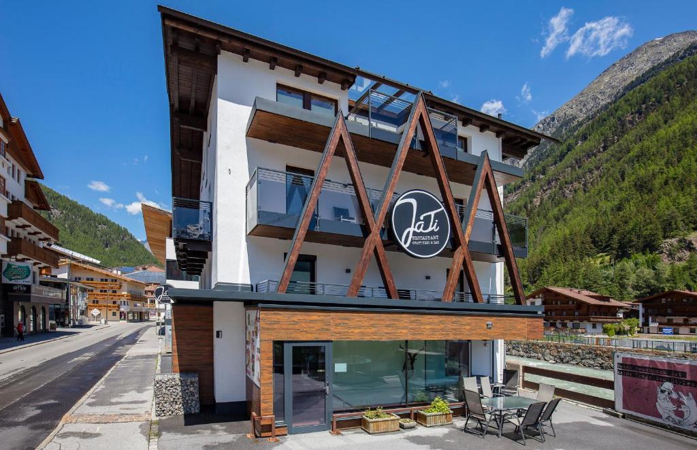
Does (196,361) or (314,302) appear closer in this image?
(314,302)

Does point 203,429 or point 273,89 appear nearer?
point 203,429

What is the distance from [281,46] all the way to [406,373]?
11.4 metres

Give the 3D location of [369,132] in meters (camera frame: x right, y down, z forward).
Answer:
(0.73, -3.16, 15.16)

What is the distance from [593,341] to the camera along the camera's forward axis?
38.9m

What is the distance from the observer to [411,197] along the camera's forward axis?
49.2 feet

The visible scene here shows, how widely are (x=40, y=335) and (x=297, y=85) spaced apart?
4938cm

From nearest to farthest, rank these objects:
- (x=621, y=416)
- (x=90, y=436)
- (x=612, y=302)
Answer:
(x=90, y=436), (x=621, y=416), (x=612, y=302)

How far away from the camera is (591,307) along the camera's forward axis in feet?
232

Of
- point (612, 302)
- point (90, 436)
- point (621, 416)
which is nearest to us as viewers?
point (90, 436)

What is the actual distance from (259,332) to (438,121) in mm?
10713

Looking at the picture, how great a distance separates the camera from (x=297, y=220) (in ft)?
44.2

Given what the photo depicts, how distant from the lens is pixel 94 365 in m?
25.8

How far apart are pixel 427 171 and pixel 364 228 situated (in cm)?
505

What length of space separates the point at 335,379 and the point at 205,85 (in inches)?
447

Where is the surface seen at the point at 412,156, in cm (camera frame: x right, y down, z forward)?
(239, -255, 1650)

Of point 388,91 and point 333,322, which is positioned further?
point 388,91

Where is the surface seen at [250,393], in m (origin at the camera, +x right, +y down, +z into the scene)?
(-2.94, 5.04, 13.27)

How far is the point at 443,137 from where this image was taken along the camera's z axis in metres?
17.4

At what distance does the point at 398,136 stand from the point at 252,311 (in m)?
7.76

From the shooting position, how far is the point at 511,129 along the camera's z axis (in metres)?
20.2

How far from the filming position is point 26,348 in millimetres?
35062

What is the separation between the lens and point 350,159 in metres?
14.0
